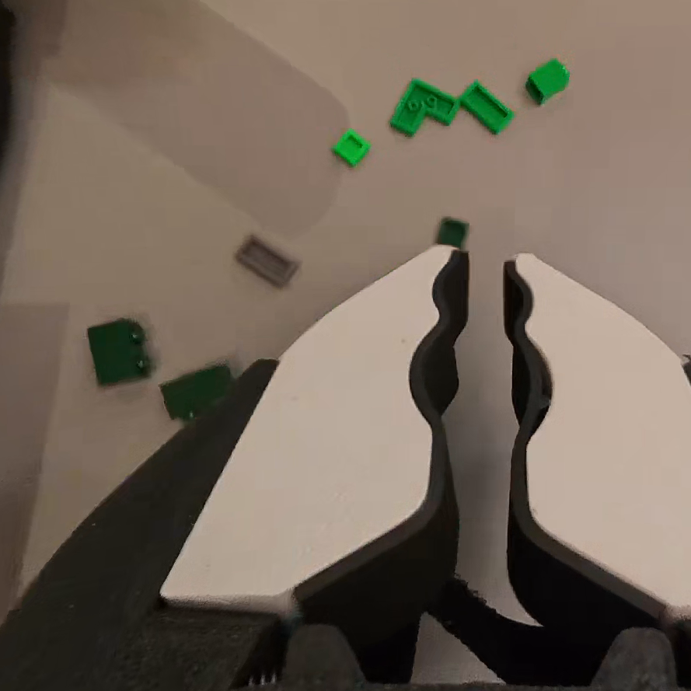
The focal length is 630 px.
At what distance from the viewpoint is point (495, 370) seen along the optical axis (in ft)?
0.579

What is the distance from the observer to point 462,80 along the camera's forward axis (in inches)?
7.13

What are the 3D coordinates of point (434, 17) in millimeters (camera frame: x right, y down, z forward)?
(27, -100, 183)

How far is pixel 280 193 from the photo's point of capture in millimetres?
187

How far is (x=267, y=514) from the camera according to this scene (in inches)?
3.01

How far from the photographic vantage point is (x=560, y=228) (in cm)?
17.6

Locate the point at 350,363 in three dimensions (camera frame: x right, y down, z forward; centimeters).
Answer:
(0.1, 0.2, 9.6)

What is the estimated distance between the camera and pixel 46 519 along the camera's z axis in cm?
19.1

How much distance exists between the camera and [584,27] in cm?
17.7

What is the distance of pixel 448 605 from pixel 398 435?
11.2 centimetres

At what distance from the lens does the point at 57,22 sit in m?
0.197

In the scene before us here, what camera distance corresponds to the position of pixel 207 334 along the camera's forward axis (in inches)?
7.40

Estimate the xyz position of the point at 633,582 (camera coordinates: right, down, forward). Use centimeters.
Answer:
(3.0, 2.5, 6.2)
